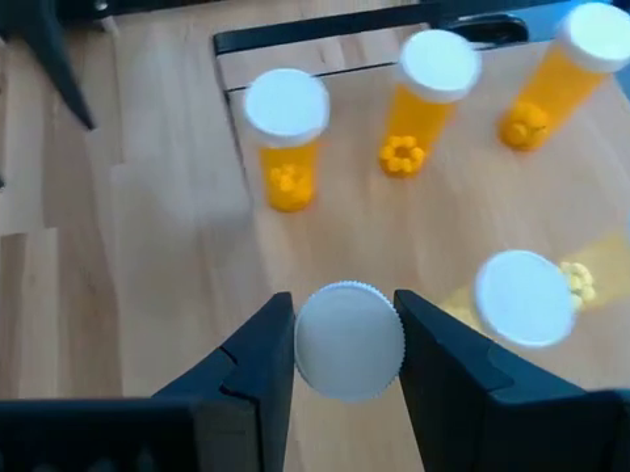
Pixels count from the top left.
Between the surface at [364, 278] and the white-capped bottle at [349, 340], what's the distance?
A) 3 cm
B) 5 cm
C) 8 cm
C) 8 cm
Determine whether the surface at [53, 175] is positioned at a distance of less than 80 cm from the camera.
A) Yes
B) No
A) Yes
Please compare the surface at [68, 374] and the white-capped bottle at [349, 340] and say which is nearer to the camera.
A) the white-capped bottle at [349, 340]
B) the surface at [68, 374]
A) the white-capped bottle at [349, 340]
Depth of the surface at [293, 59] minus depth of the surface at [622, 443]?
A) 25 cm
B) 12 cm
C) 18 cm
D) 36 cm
D) 36 cm
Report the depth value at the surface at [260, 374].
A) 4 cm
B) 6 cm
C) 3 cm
B) 6 cm
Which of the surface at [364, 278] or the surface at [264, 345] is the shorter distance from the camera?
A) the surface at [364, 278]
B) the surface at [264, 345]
B) the surface at [264, 345]
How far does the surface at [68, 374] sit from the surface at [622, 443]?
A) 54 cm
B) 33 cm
B) 33 cm
